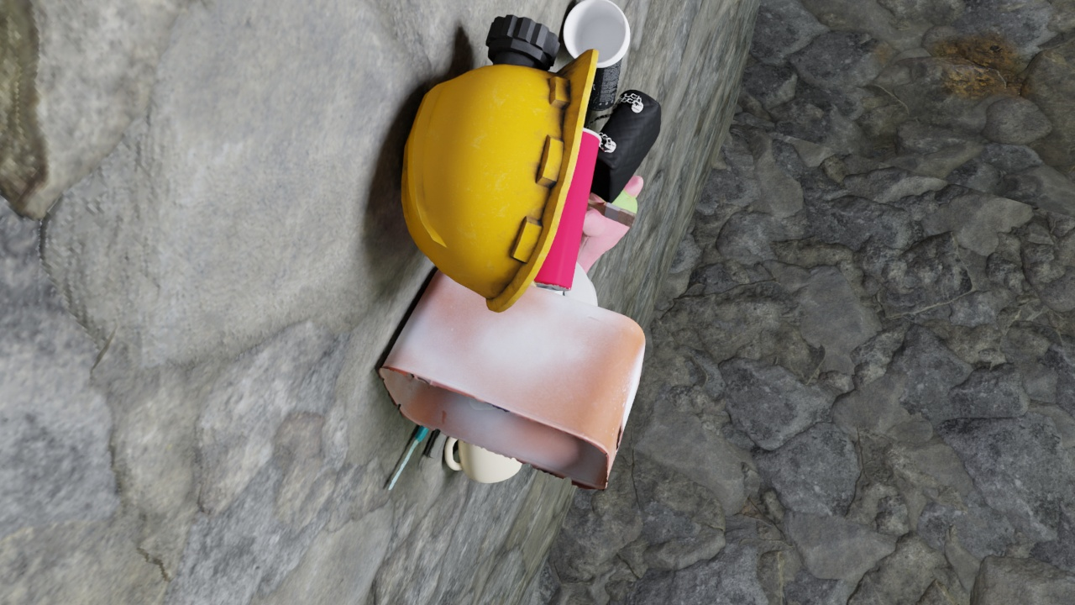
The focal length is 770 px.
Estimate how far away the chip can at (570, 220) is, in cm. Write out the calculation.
Edges: (599, 137), (549, 289)
True span across the view ≈ 22.3 cm
Apparent span = sqrt((599 - 549)^2 + (289 - 137)^2) = 160 px
Distance from the camera = focal length * true span / apparent span = 770 * 22.3 / 160 = 107.3 cm
